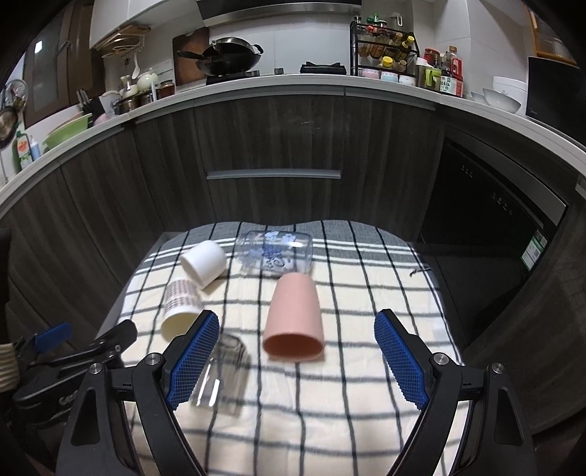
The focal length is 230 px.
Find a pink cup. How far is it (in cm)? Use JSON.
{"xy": [293, 331], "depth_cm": 23.2}
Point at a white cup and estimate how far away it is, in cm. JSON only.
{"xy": [204, 261], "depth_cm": 34.2}
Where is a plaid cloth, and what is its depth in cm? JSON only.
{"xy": [338, 413], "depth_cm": 21.6}
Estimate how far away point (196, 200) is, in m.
1.02
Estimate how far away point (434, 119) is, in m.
0.64
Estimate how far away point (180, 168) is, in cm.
90.9
